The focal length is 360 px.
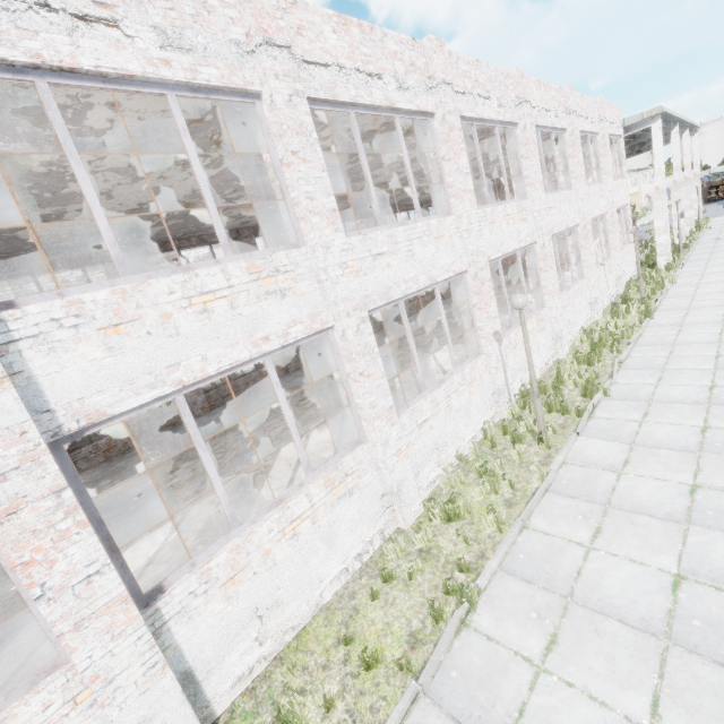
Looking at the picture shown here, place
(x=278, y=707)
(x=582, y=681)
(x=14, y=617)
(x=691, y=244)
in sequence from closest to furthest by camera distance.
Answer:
(x=582, y=681), (x=278, y=707), (x=14, y=617), (x=691, y=244)

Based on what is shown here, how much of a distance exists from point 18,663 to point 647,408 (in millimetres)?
12078

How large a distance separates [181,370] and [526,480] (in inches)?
258

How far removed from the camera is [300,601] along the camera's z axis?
5.50m

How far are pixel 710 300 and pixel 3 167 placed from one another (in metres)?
20.7

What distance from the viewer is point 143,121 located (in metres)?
5.62

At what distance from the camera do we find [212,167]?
820 centimetres

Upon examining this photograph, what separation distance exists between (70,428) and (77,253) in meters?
11.2

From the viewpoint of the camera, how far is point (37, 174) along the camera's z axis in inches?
246

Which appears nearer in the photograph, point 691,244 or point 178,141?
point 178,141

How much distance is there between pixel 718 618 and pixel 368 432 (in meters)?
4.91

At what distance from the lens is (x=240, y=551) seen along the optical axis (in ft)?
16.0

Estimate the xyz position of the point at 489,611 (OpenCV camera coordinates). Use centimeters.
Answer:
(174, 340, 494)

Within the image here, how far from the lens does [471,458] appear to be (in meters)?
8.41

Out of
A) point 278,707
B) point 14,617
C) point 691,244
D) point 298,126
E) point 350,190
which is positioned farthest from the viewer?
point 691,244

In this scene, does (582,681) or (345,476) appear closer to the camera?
(582,681)

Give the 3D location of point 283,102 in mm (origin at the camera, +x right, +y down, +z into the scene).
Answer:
(-1128, -3723, 5191)

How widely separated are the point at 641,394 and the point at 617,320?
582 centimetres

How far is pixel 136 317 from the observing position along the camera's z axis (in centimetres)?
410

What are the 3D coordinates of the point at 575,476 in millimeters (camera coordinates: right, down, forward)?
(4077, 2196, 6922)

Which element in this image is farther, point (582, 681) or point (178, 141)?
point (178, 141)

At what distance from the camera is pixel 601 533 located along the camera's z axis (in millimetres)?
5598

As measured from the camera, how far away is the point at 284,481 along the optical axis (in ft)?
24.5
